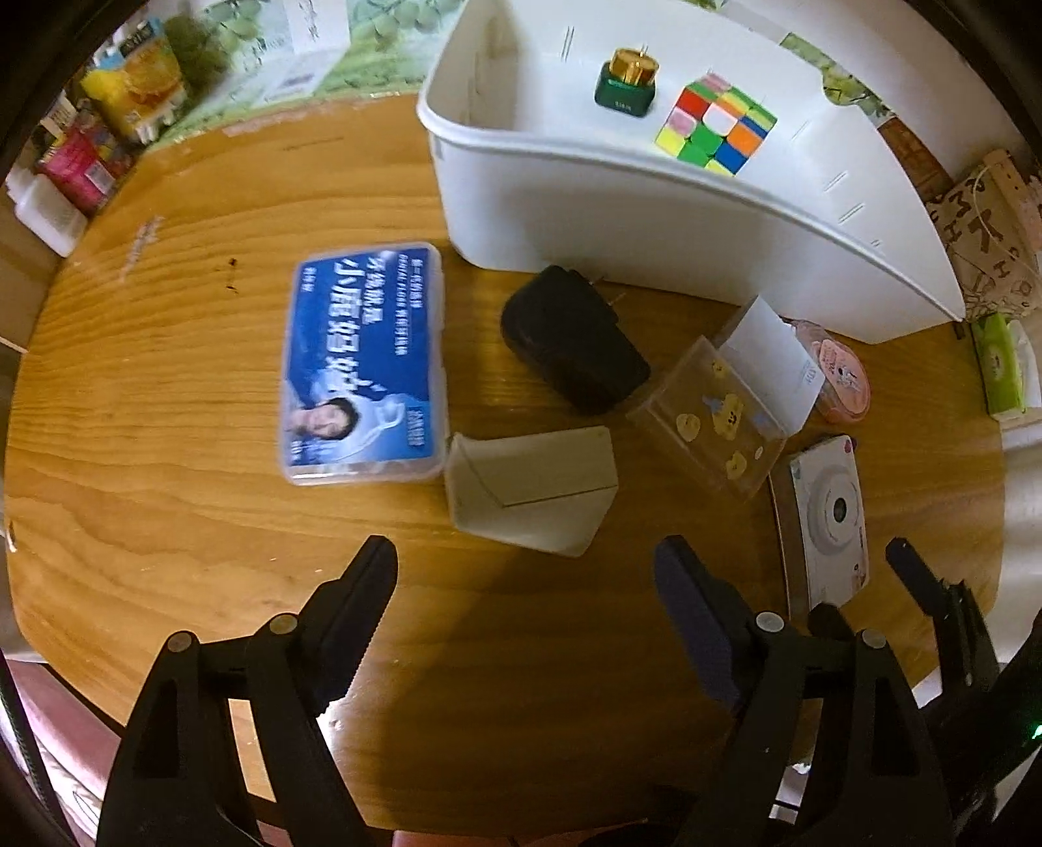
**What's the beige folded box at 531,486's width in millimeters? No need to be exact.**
40 millimetres.

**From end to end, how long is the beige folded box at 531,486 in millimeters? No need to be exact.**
59 millimetres.

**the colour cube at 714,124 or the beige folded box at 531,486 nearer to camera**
The beige folded box.

